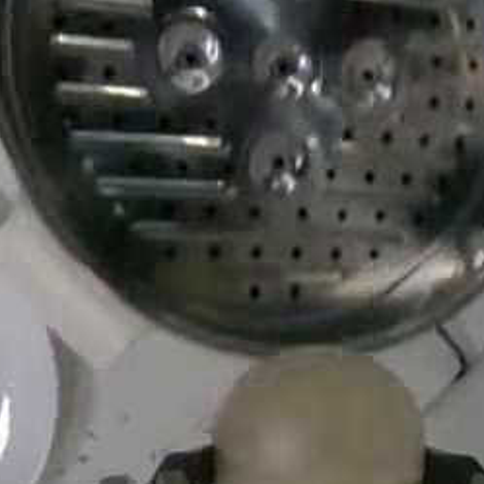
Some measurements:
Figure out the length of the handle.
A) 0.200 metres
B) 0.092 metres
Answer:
B)
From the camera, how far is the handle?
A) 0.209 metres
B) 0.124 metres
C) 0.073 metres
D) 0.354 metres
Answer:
D)
